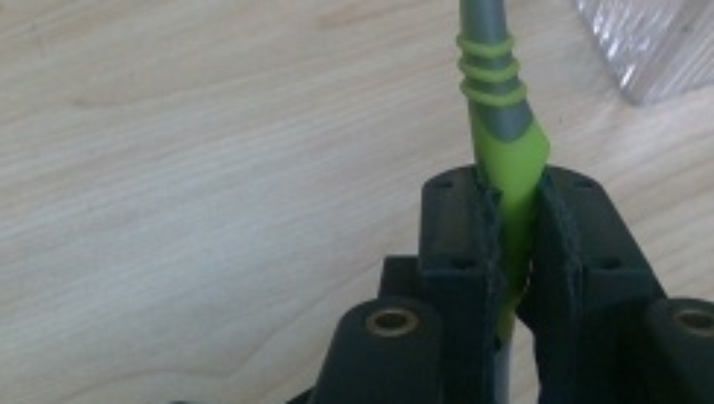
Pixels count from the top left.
### depth from camera for the point at 323,95
[millimeters] A rough figure will do. Don't use digits.
Two hundred thirty-four millimetres

### How far away does the point at 42,285 sit from the point where this was shot (millimeters)? A rough figure will do. Don't use digits.
Two hundred twenty millimetres

### The point at 33,10 or the point at 299,355: which one is farther away from the camera?
The point at 33,10

### Which object has the greater depth, the point at 469,185 or the point at 86,250?
The point at 86,250

### what is distance of the point at 235,250 to the camera
[millimeters] A rough figure will do. Don't use digits.
Two hundred eighteen millimetres

